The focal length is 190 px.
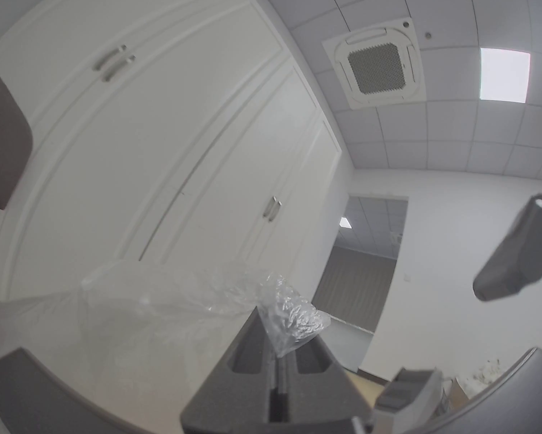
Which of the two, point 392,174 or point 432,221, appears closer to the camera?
point 432,221

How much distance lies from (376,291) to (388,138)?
5.47 m

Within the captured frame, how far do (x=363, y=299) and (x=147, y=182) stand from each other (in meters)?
7.04

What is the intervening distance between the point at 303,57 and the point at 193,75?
71.77 inches

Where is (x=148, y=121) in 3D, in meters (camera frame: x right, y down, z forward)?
(-0.352, -0.266, 0.433)

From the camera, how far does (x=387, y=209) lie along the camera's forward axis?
329.8 centimetres

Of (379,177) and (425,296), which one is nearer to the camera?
(425,296)

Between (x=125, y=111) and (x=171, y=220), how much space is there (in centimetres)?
34.6

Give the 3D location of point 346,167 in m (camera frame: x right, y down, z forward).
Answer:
(1.175, -0.757, 2.692)

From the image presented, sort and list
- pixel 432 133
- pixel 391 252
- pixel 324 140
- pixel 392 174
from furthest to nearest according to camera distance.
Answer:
pixel 391 252 > pixel 392 174 > pixel 432 133 > pixel 324 140

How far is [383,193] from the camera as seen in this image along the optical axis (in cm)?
242.5

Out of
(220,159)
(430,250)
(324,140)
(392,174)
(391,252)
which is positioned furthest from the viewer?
(391,252)

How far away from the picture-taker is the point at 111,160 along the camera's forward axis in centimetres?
38.6

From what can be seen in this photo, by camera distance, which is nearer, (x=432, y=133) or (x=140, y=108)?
(x=140, y=108)

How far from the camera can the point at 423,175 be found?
207.4 centimetres

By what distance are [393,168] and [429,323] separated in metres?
2.12

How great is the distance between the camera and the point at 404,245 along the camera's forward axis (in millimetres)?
1971

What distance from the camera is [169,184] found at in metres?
0.52

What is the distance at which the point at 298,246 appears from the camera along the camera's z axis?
1064 mm

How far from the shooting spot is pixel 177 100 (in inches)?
18.75

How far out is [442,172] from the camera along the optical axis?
6.208 ft

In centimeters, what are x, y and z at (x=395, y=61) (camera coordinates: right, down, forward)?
(111.1, -137.2, 112.0)

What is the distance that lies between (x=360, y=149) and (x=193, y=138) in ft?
8.46
